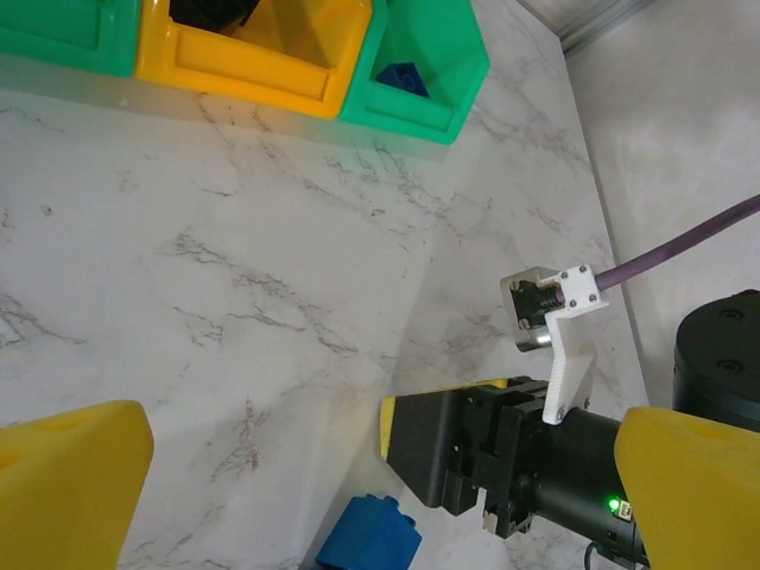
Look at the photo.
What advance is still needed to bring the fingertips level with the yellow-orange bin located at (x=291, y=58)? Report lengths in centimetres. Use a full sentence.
The fingertips would come level with the yellow-orange bin located at (x=291, y=58) after a forward move of 21.7 centimetres.

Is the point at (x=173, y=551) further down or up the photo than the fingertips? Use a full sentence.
In the photo, the point at (x=173, y=551) appears further down.

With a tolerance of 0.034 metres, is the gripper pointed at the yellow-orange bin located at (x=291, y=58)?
No

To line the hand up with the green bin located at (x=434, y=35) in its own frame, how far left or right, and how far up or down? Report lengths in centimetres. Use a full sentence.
To line the gripper up with the green bin located at (x=434, y=35) in its own frame, it should move 3.7 centimetres to the right and 6.3 centimetres up.

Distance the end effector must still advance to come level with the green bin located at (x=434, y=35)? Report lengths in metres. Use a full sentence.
The forward distance from the fingertips along the gripper's axis to the green bin located at (x=434, y=35) is 0.354 metres.

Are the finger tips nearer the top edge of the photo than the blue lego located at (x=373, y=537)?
Yes.

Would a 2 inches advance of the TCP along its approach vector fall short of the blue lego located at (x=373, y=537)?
Yes

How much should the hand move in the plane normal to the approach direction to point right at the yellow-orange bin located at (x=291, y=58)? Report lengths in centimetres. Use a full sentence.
To center the yellow-orange bin located at (x=291, y=58) on the tool axis, the gripper moves 5.3 centimetres to the left and 5.4 centimetres up.

